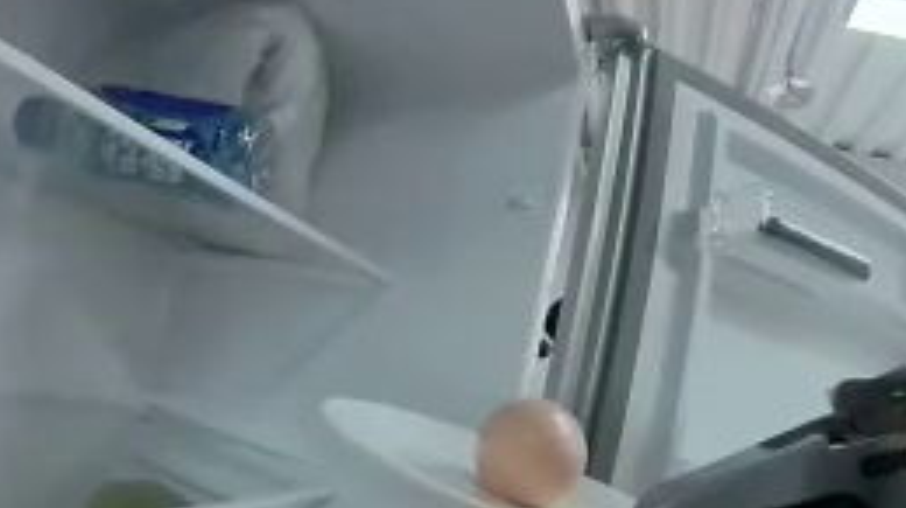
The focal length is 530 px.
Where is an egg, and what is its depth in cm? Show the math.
Position in the image: (533, 450)
Opposite edges: (477, 453), (585, 453)
Span in the image = 585 - 477 = 108 px
True span: about 3.9 cm
Distance from the camera = focal length * true span / span in the image = 530 * 3.9 / 108 = 19.1 cm
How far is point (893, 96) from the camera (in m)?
2.235
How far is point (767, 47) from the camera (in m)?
2.244
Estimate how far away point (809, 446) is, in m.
0.168
